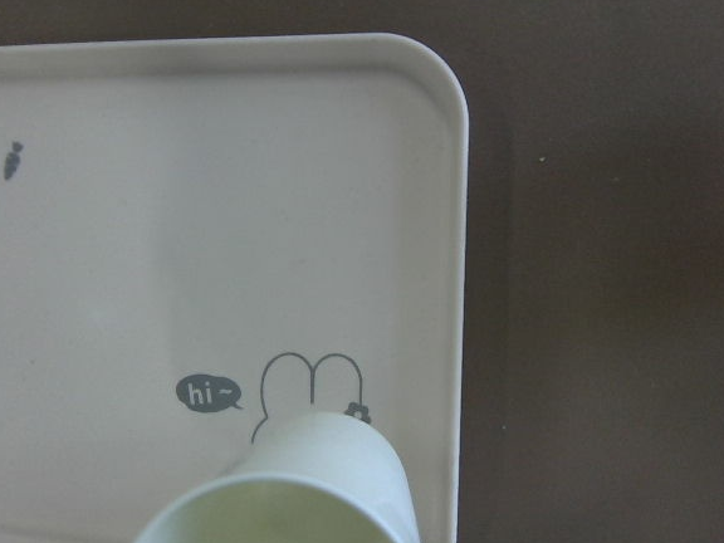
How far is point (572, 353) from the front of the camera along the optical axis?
0.718 feet

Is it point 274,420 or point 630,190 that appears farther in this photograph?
point 274,420

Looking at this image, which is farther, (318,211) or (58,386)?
(58,386)

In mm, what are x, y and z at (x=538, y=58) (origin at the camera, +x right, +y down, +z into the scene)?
(66, -80, 216)

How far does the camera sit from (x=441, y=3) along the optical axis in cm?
22.1

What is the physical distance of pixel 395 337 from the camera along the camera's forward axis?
0.229 metres

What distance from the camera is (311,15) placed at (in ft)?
0.754

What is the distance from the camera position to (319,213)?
0.232m

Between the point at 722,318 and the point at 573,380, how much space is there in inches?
2.24

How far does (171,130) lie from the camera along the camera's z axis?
0.241m

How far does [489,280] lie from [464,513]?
0.303 ft

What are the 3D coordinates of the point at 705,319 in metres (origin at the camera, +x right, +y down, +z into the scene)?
(0.125, 0.018, 0.210)

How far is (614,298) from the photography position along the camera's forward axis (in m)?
0.215

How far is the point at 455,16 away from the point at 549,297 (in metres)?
0.113

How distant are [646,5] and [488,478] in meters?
0.186

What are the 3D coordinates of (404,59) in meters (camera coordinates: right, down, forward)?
(0.016, -0.080, 0.218)

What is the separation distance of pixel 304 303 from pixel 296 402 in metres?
0.041

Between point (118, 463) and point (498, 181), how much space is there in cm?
19.8

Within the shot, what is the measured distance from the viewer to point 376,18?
225 mm

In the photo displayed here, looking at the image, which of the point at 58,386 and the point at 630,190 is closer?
the point at 630,190

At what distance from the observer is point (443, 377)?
0.226 m
